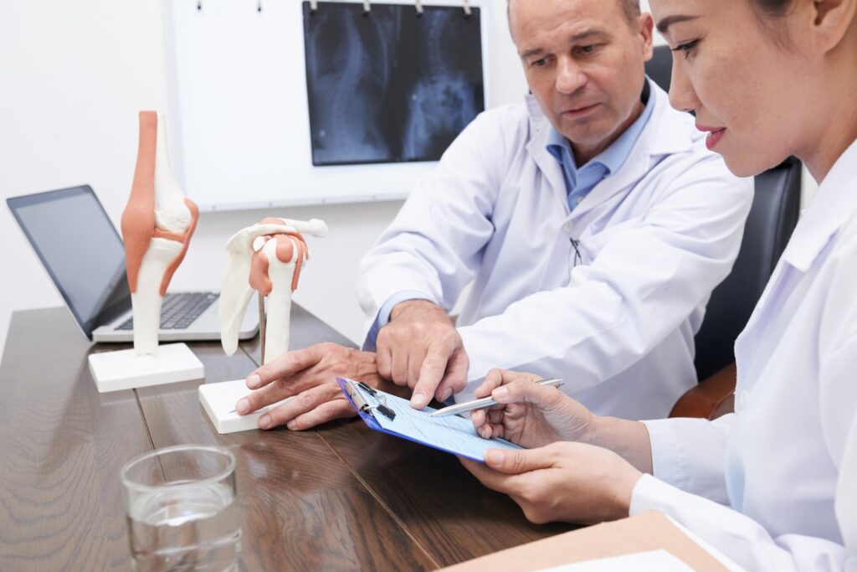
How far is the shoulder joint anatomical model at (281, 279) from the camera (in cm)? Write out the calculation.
Endpoints: (276, 218), (230, 356)
Physical size ≈ 19.2 cm
Size in the image = √((276 - 230)² + (356 - 218)²) = 145 px
Focal length ≈ 750 px
Depth = focal length × physical size / size in the image = 750 × 19.2 / 145 = 99.3 cm
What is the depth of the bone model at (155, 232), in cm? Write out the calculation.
Endpoints: (166, 138), (133, 342)
Physical size ≈ 29.8 cm
Size in the image = √((166 - 133)² + (342 - 138)²) = 207 px
Depth = focal length × physical size / size in the image = 750 × 29.8 / 207 = 108.0 cm
